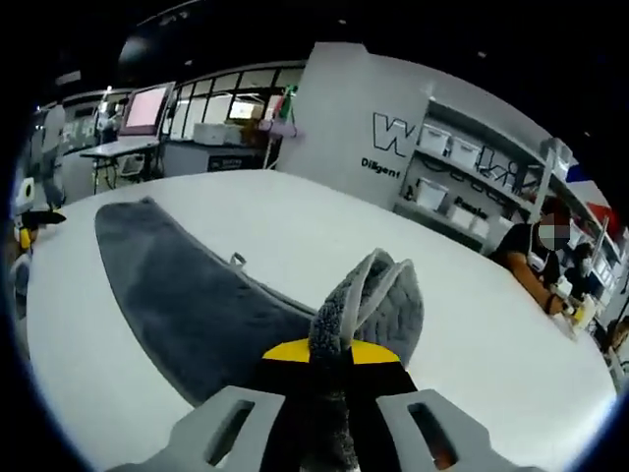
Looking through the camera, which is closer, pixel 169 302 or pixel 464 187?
pixel 169 302

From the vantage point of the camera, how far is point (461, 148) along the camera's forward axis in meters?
1.490

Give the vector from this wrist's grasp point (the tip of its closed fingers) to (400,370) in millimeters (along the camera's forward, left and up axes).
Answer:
(-52, -21, 0)

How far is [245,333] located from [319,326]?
120 mm

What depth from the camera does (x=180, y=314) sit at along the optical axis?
0.548 feet

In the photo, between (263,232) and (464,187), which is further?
(464,187)

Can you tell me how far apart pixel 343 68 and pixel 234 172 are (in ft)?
8.003

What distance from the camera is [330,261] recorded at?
38.3 cm

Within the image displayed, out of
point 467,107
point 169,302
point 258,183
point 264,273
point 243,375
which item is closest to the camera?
point 243,375

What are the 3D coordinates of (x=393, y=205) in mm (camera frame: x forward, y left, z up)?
(2485, -844, 509)

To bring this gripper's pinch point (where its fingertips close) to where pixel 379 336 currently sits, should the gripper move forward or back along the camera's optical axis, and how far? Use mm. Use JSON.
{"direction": "forward", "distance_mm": 37}

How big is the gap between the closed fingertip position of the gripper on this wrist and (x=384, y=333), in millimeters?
61

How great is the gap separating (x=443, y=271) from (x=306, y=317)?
0.430 meters

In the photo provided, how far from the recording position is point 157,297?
0.169 m

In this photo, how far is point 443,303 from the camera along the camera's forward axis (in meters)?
0.350

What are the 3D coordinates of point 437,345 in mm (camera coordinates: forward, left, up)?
(244, -161, -145)

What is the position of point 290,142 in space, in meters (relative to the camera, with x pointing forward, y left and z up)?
(2.601, 0.499, 1.436)

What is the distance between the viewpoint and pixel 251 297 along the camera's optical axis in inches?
8.96

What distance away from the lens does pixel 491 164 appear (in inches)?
72.04

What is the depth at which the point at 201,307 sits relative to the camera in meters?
0.187

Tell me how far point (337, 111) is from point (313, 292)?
8.964ft

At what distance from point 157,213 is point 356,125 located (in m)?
2.613

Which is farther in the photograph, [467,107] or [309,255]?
[467,107]

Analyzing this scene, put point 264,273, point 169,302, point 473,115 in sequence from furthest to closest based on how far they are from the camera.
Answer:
point 473,115, point 264,273, point 169,302

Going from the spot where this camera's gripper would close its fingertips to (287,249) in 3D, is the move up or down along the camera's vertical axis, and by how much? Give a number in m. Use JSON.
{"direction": "up", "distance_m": 0.049}

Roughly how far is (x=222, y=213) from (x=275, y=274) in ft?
0.792

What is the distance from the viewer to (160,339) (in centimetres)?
13.1
